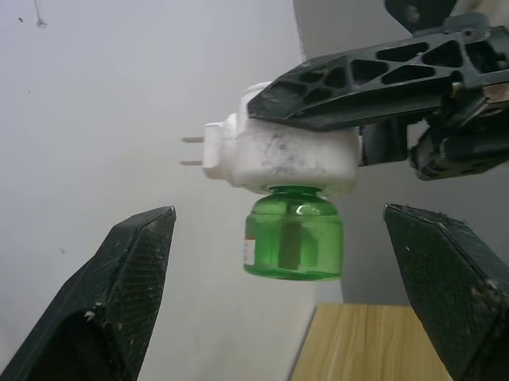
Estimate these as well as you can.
the green liquid bottle width (cm): 3.9
lens-to-green liquid bottle distance (cm): 11.8
